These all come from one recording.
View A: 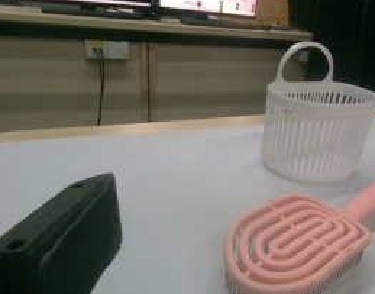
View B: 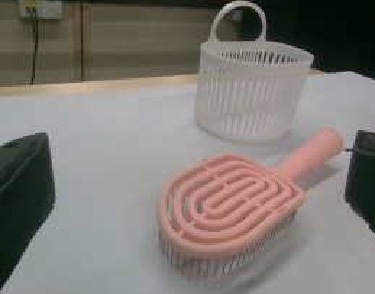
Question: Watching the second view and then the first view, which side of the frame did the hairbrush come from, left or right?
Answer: left

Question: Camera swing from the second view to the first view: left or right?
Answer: left

